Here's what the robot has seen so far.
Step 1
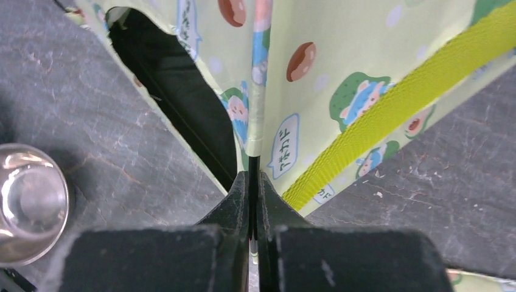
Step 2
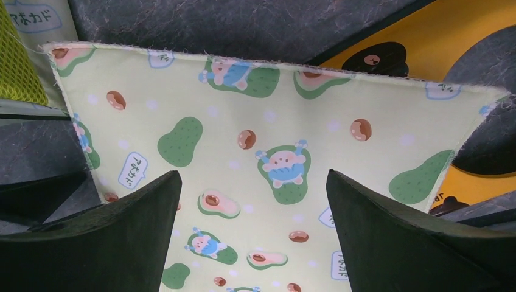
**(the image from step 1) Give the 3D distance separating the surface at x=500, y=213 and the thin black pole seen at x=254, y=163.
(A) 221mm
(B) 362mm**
B

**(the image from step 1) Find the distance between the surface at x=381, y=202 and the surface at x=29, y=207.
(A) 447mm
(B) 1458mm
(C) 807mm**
A

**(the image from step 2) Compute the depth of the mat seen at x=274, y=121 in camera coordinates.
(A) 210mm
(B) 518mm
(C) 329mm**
A

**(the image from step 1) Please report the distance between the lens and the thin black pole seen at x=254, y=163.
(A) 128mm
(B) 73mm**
A

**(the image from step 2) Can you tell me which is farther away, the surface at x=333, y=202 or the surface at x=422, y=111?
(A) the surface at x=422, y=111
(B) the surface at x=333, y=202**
A

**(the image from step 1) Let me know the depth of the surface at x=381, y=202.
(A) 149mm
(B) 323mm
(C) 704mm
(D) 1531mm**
B

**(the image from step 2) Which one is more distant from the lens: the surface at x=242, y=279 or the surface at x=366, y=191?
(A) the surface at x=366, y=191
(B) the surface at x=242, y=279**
B

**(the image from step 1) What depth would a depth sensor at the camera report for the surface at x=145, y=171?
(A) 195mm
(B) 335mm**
B

